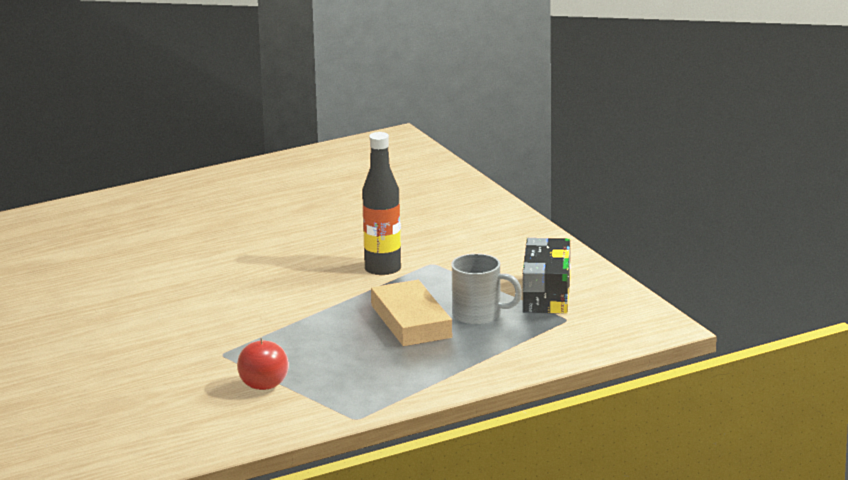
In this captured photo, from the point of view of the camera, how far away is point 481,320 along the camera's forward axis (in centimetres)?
411.1

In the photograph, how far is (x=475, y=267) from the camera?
4.153 meters

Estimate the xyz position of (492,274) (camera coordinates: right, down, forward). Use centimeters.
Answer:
(10.6, 5.3, 408.8)

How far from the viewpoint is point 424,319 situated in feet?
13.312

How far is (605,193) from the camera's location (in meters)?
6.276

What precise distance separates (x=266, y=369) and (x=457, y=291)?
374mm

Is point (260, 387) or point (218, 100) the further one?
point (218, 100)

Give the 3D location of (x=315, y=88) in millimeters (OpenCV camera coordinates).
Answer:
(-222, -311, 5439)

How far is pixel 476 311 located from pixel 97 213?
0.784 m

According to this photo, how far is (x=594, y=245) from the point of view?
600.9 centimetres

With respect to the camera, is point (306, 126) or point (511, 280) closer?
point (511, 280)

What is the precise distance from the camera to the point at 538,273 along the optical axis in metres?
4.114

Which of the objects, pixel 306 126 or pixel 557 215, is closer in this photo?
pixel 306 126

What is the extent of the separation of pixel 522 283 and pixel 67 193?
244.2 cm

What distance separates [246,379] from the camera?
12.795ft

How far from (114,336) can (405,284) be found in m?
0.462

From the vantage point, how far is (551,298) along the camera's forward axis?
413.0 centimetres

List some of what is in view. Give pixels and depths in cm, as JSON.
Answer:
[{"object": "mug", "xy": [479, 288], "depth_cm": 408.8}, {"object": "bottle", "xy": [381, 211], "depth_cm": 423.5}]
